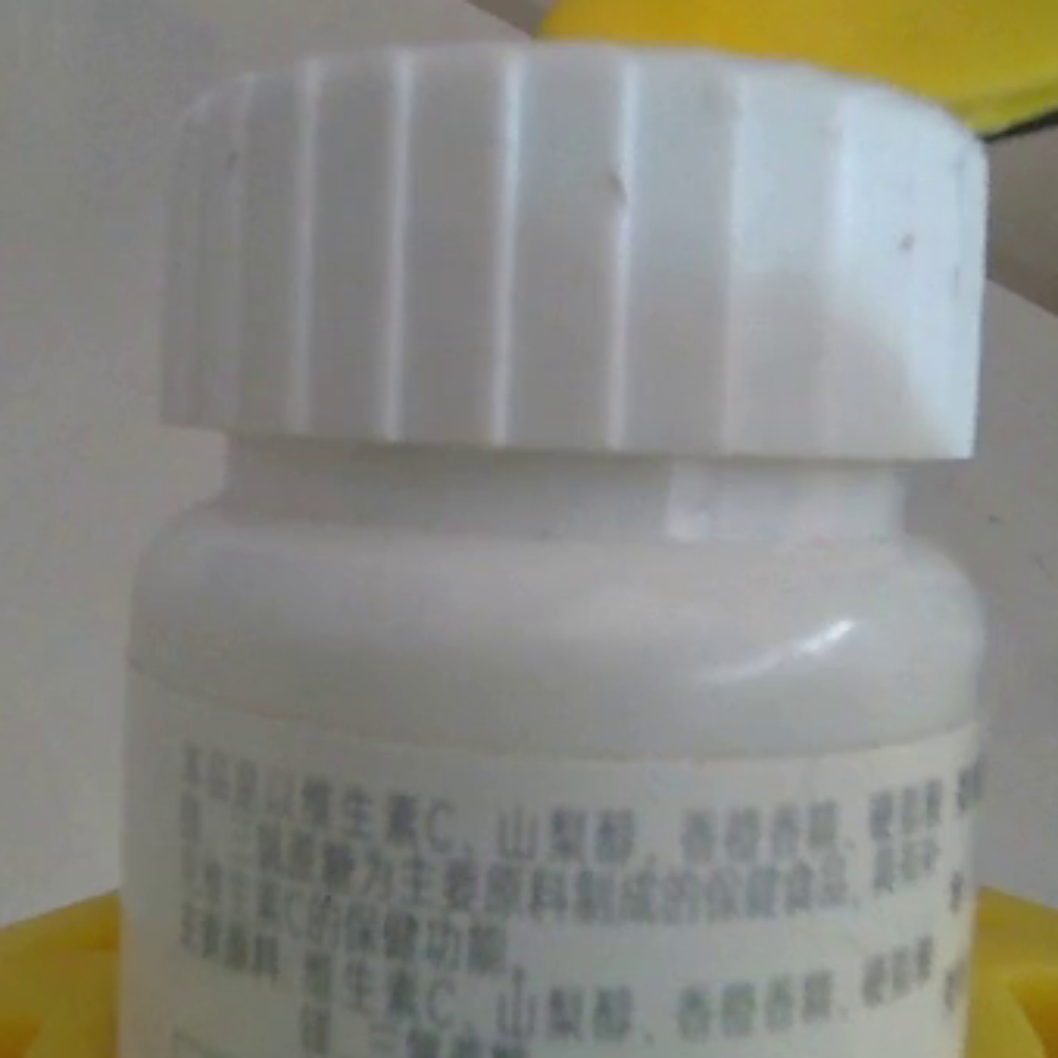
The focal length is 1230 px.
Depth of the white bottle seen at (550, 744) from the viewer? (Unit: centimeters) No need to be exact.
5 cm.
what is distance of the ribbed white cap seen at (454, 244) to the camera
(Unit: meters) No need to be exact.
0.05 m.
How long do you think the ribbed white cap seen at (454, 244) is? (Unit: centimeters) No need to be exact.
4 cm.
